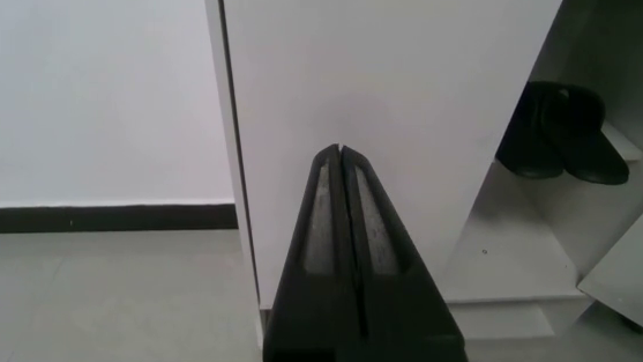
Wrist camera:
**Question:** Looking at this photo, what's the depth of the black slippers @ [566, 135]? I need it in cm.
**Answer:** Somewhere near 44.3cm.

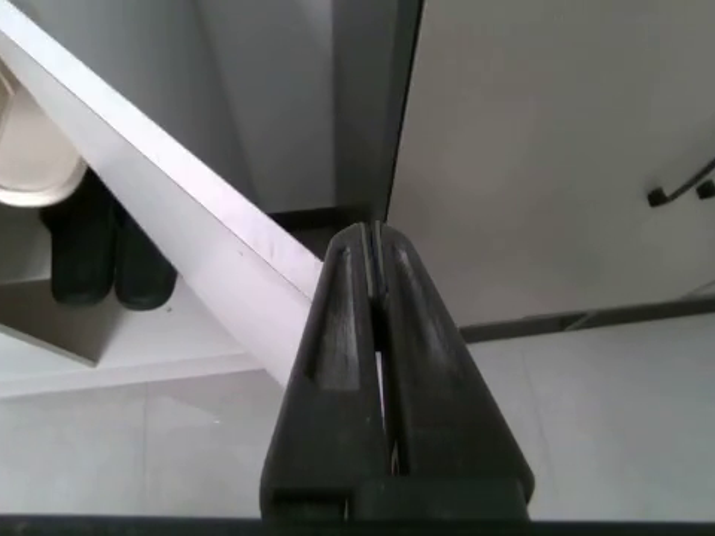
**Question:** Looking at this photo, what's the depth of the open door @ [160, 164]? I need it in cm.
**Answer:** Somewhere near 17.3cm.

